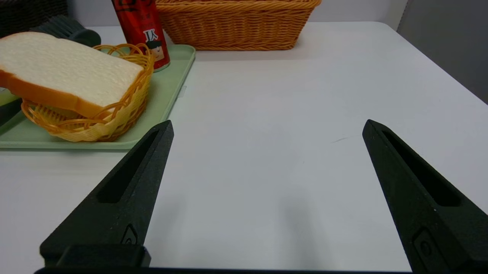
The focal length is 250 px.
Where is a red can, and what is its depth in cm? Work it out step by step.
Location: (136, 11)
Opposite edges: (126, 38), (161, 25)
Apparent size = sqrt((161 - 126)^2 + (38 - 25)^2) = 37 px
Physical size: about 5.4 cm
Distance from the camera = focal length * physical size / apparent size = 250 * 5.4 / 37 = 36.5 cm
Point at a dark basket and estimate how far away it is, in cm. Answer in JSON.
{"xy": [24, 13], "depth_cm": 42.8}
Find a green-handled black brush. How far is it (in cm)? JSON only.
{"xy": [61, 27], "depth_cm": 40.0}
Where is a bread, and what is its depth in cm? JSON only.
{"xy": [58, 73], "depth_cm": 25.2}
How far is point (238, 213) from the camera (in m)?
0.203
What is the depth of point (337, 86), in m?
0.349
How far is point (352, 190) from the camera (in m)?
0.216
